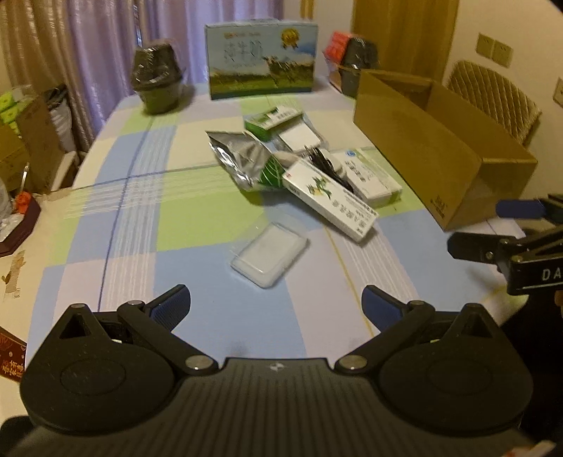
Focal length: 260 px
**Give the range difference of the spot at pixel x=189, y=68 relative to the spot at pixel x=222, y=313.
A. 498 mm B. 1053 mm C. 2227 mm D. 235 mm**
B

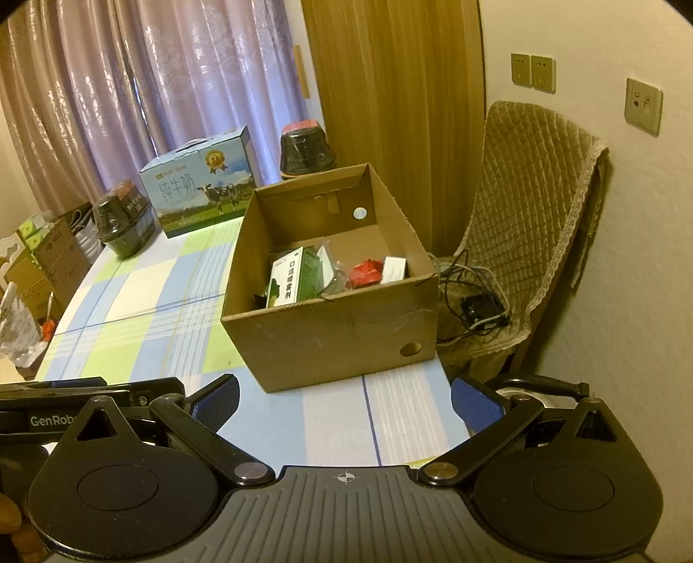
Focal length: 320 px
**Give the range difference of the spot at pixel x=314, y=246 relative to the spot at pixel x=293, y=455.
A. 537 mm B. 284 mm C. 150 mm**
B

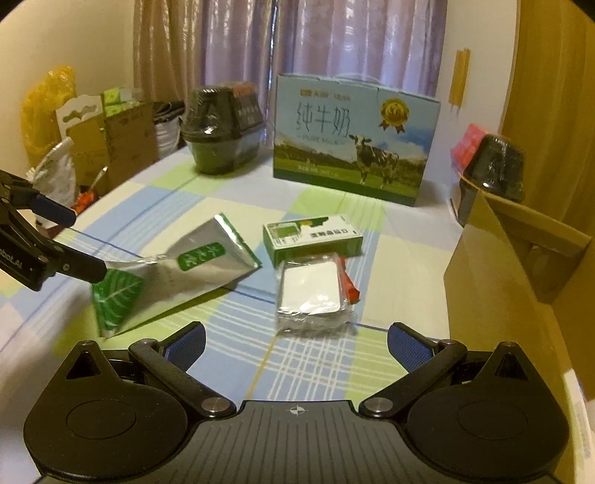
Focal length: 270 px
**Give the range difference of the spot at pixel x=183, y=83 relative to the spot at pixel x=218, y=40.
A. 436 mm B. 175 mm C. 276 mm D. 111 mm**
B

